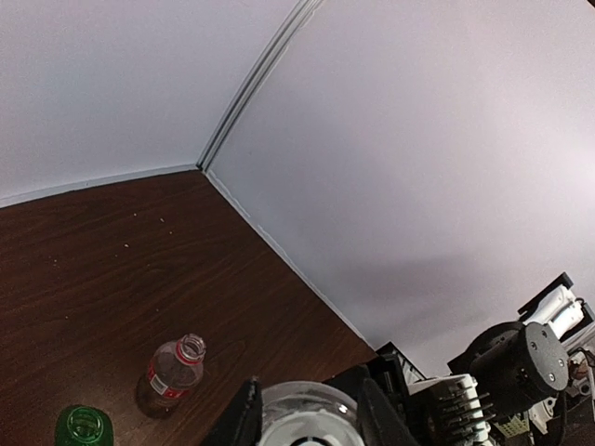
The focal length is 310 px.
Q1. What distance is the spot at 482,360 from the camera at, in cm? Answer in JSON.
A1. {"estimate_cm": 19.3}

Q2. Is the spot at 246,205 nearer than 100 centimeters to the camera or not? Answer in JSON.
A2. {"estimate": true}

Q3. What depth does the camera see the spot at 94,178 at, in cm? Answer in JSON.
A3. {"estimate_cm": 54.2}

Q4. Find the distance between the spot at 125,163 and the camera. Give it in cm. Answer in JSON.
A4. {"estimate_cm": 60.3}

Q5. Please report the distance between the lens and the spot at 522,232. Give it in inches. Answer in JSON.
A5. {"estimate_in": 21.9}

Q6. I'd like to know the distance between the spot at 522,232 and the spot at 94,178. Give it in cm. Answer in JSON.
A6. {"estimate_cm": 90.5}

